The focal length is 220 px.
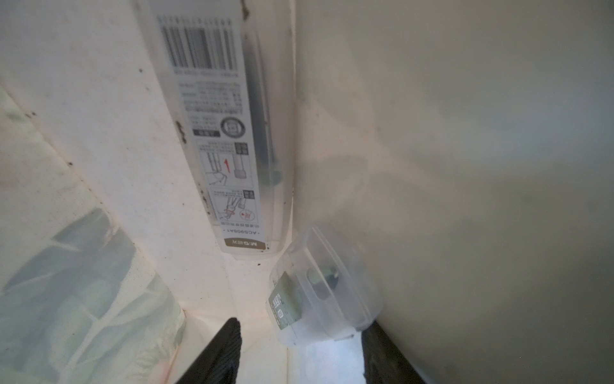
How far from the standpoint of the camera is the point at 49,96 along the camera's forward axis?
0.254 feet

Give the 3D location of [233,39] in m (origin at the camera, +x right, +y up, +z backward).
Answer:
(-0.016, 0.039, -0.055)

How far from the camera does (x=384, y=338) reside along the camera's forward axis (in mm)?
78

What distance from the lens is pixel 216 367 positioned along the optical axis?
68 mm

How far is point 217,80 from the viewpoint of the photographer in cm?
6.0

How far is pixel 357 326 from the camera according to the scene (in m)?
0.082

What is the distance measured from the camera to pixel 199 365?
0.067m

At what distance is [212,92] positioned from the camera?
2.46 inches

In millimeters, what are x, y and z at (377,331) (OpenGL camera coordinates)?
(30, -45, -81)

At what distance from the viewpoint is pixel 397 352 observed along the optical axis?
2.80 inches

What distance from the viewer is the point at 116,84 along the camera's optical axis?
0.077 meters
